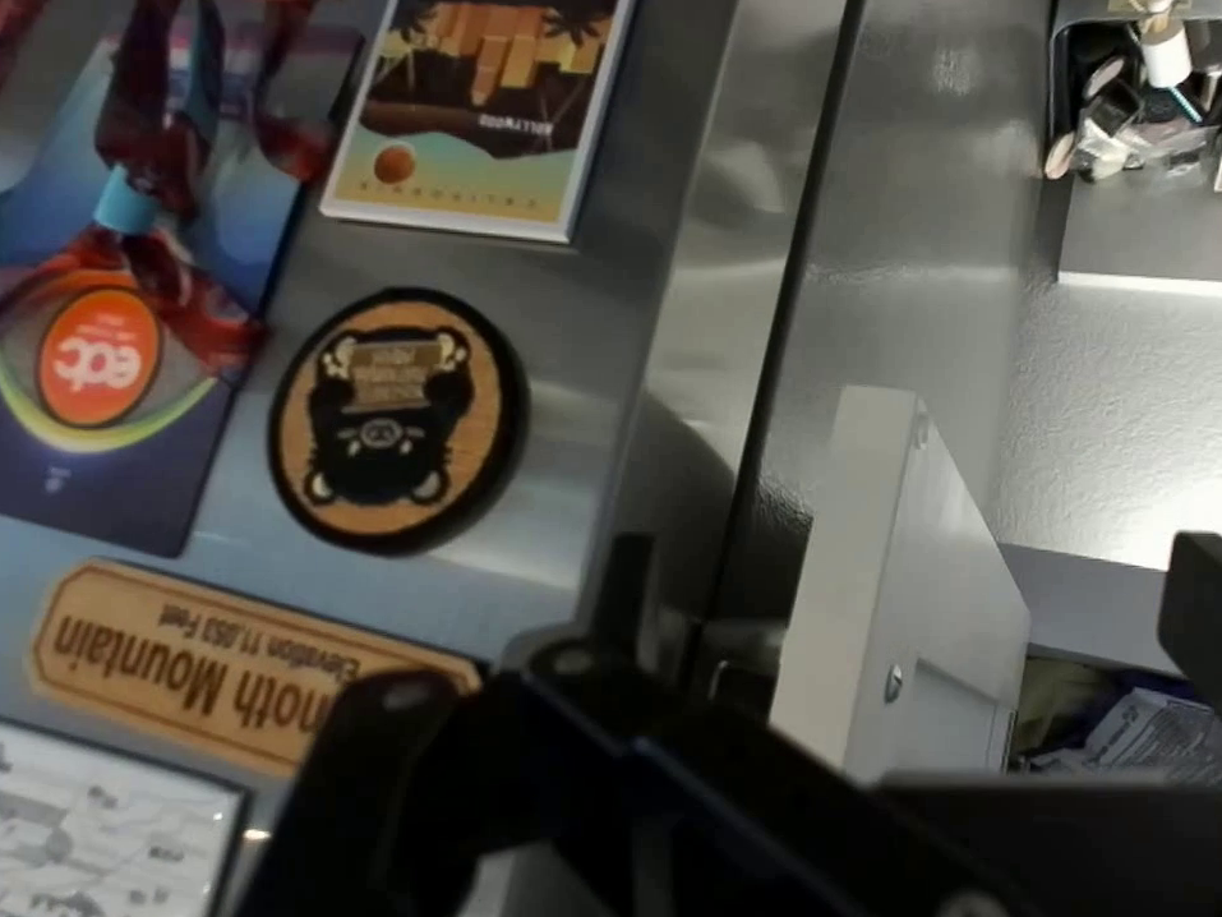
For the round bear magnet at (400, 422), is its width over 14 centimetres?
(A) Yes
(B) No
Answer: B
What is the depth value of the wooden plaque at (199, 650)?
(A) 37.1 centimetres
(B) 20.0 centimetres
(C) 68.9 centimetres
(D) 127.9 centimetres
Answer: B
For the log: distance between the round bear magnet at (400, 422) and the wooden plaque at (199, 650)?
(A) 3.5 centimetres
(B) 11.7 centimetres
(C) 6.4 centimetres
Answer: C
